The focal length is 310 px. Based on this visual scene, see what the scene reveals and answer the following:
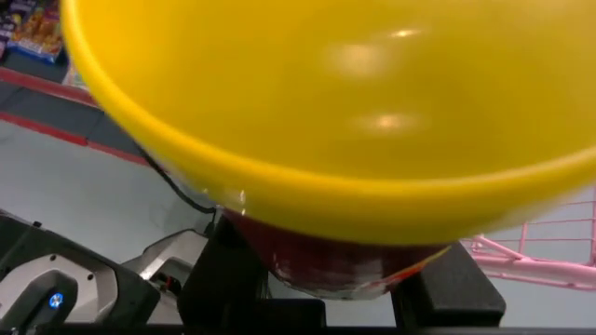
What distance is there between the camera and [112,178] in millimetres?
1280

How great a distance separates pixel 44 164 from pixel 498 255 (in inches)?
64.10

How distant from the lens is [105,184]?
127.6 centimetres

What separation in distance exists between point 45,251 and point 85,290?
0.258 ft

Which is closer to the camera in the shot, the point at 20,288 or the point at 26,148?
the point at 20,288

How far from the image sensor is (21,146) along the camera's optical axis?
1335mm

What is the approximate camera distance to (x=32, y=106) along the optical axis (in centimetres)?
128.3

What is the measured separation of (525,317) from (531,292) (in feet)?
0.29

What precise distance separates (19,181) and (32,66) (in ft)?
2.37

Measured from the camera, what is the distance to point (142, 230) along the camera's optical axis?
121.8 centimetres

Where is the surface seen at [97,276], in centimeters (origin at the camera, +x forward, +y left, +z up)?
(38.6, 24.9, -13.7)

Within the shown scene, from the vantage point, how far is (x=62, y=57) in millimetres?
834

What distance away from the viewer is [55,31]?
0.83 m

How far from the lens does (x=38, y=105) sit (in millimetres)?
1280

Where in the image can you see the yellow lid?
(354, 112)

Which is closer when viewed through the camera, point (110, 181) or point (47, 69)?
point (47, 69)

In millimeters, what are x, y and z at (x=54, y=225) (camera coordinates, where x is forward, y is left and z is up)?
(1241, 975, -231)

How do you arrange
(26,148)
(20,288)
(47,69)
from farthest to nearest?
(26,148) > (47,69) > (20,288)
